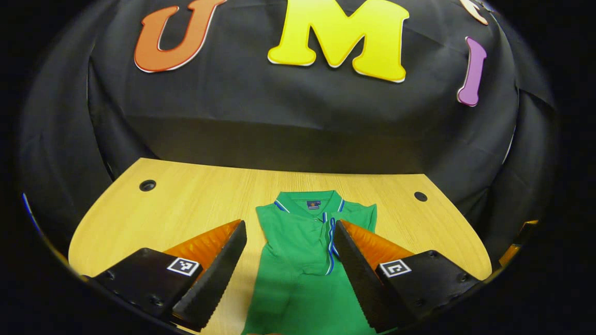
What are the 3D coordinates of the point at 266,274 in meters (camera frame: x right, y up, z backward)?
(-0.056, -0.224, -0.241)

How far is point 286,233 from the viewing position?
0.324 metres

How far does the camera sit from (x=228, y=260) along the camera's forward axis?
9.2 centimetres

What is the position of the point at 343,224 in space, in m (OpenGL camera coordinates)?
(0.042, -0.060, -0.140)

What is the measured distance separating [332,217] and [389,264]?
0.306m

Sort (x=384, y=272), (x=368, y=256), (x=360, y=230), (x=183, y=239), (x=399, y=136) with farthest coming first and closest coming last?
(x=399, y=136) > (x=183, y=239) > (x=360, y=230) > (x=368, y=256) > (x=384, y=272)

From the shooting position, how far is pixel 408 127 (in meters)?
0.427

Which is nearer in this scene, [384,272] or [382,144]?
[384,272]

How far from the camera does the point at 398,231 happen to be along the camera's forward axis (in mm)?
352

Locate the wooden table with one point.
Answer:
[189, 207]

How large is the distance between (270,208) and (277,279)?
0.190 metres

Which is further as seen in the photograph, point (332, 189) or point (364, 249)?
point (332, 189)

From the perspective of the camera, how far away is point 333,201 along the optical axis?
1.376ft

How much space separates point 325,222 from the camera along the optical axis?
35.4 centimetres

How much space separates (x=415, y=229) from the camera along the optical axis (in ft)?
1.191

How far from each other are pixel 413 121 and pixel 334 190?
14.03 inches

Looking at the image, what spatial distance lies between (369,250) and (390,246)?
17 mm

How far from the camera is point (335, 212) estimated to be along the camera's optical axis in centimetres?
38.5
